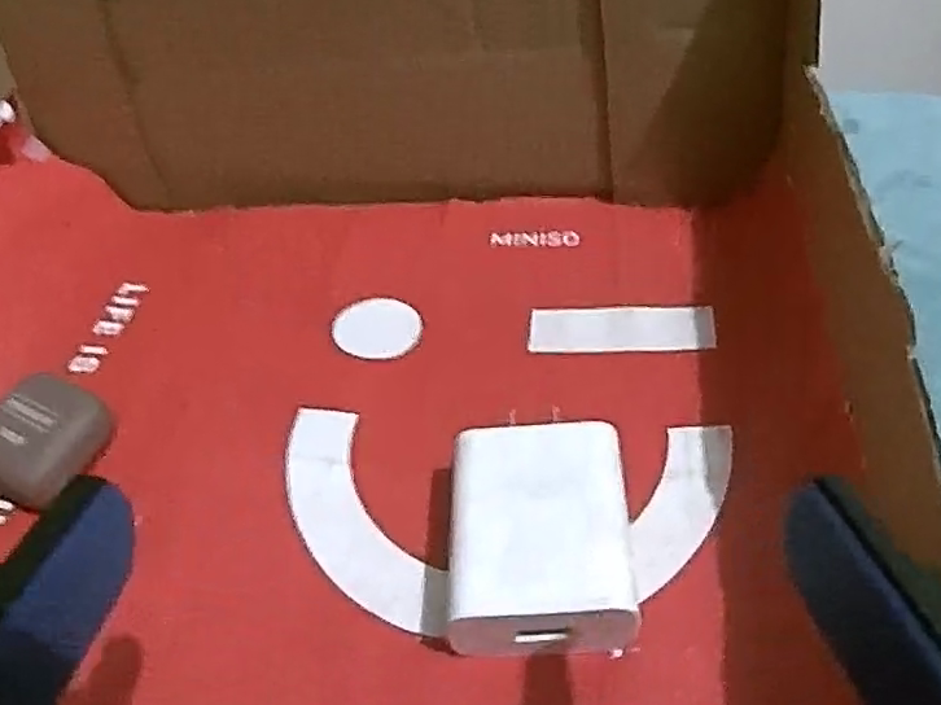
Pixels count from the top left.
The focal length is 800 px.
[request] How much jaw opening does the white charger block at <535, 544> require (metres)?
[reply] 0.044 metres.
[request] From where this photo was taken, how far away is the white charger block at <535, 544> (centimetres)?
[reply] 18.3 centimetres.
